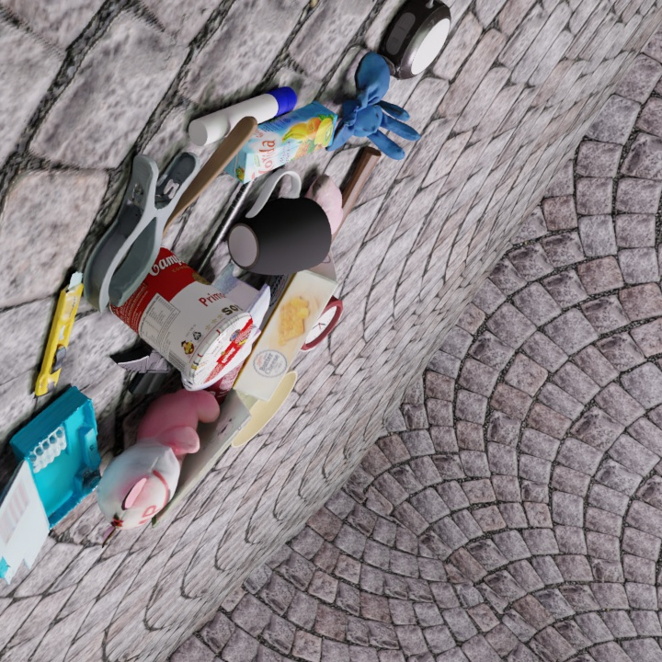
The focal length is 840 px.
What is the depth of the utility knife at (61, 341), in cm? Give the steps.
Edges: (77, 271), (42, 396)
Real size parallel to the image plane ≈ 12.0 cm
Apparent size = sqrt((77 - 42)^2 + (396 - 271)^2) = 130 px
Distance from the camera = focal length * real size / apparent size = 840 * 12.0 / 130 = 77.5 cm
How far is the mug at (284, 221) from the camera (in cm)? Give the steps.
Edges: (230, 229), (336, 229)
Real size parallel to the image plane ≈ 11.9 cm
Apparent size = 336 - 230 = 106 px
Distance from the camera = focal length * real size / apparent size = 840 * 11.9 / 106 = 94.3 cm
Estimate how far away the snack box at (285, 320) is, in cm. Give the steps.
Edges: (329, 257), (244, 398)
Real size parallel to the image plane ≈ 21.7 cm
Apparent size = sqrt((329 - 244)^2 + (398 - 257)^2) = 165 px
Distance from the camera = focal length * real size / apparent size = 840 * 21.7 / 165 = 110.5 cm
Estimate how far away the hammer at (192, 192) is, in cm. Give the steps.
Edges: (244, 116), (137, 381)
Real size parallel to the image plane ≈ 30.4 cm
Apparent size = sqrt((244 - 137)^2 + (381 - 116)^2) = 286 px
Distance from the camera = focal length * real size / apparent size = 840 * 30.4 / 286 = 89.3 cm
